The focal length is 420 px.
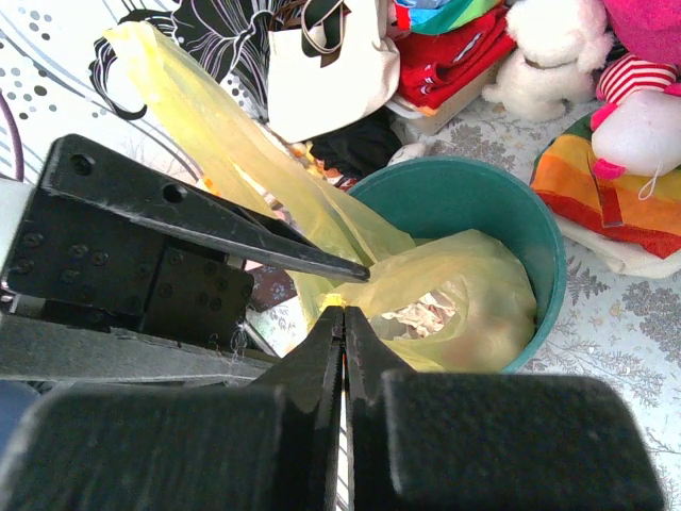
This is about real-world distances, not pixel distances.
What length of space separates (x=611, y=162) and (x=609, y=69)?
0.484ft

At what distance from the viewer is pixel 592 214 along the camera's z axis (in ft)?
1.848

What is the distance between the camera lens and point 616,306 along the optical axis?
55.4cm

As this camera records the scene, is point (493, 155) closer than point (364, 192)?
No

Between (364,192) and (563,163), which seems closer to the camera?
(364,192)

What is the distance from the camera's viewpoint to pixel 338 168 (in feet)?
2.507

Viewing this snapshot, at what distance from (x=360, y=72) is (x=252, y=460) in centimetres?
73.5

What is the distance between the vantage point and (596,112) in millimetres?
606

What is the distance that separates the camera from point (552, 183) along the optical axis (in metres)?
0.591

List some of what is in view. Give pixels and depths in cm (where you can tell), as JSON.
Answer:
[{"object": "teal bin", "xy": [537, 229], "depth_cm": 38.4}, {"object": "trash bag", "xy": [468, 287]}]

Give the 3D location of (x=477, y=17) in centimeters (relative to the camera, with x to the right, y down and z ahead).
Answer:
(22.3, -40.2, 67.4)

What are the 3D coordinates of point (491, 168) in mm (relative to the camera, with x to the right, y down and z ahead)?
(145, -90, 402)

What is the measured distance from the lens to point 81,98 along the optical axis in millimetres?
650

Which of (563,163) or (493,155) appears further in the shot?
(493,155)

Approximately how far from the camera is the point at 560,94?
65.2 centimetres

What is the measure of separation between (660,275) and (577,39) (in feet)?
1.088

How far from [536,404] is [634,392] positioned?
608 mm

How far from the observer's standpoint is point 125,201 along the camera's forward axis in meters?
0.120
